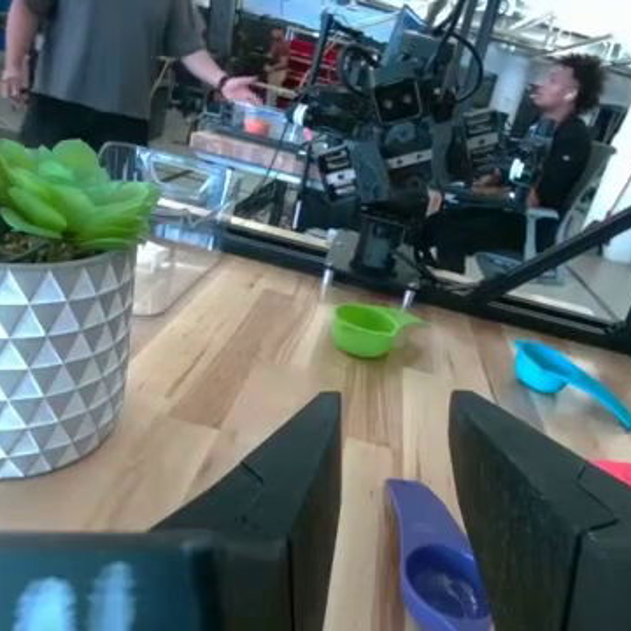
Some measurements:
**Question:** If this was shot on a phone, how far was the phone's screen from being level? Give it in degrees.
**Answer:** 68

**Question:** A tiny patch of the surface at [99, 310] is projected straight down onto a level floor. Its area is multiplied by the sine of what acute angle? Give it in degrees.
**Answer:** 0

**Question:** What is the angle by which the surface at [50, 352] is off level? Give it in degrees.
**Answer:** 89

